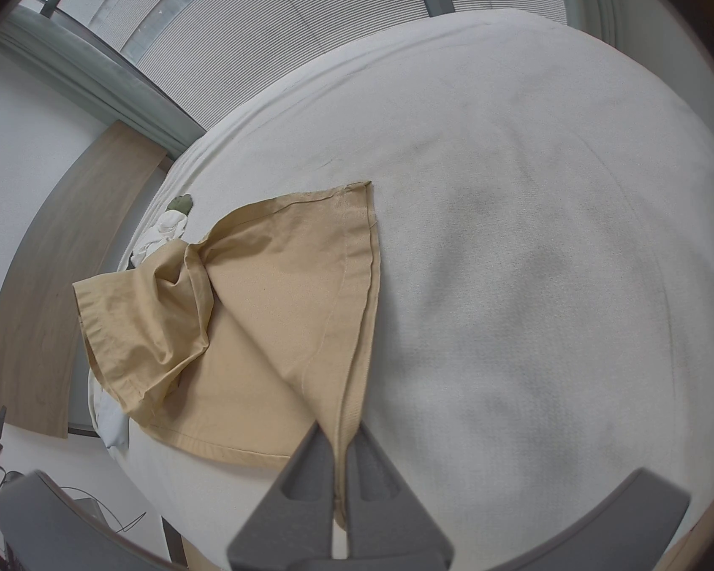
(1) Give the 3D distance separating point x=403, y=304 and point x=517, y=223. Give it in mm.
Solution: 92 mm.
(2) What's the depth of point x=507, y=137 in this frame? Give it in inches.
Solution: 6.0 in.
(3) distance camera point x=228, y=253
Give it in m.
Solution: 0.204 m.
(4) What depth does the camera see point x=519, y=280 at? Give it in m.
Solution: 0.109 m.
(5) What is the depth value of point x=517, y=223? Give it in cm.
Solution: 12.3 cm.
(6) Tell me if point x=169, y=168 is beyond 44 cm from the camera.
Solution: Yes.
